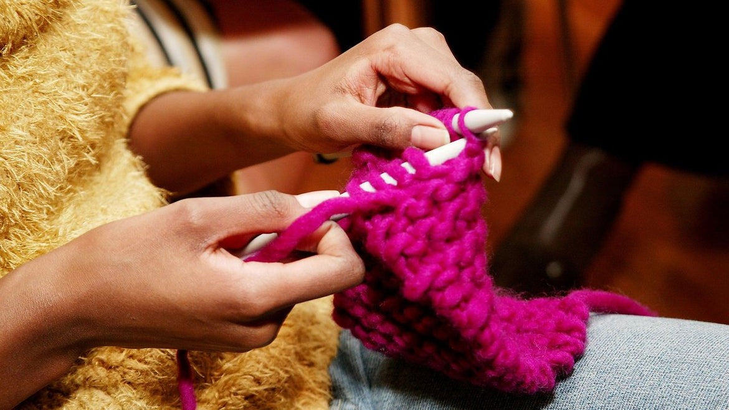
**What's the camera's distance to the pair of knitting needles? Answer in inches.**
Approx. 17.0 inches.

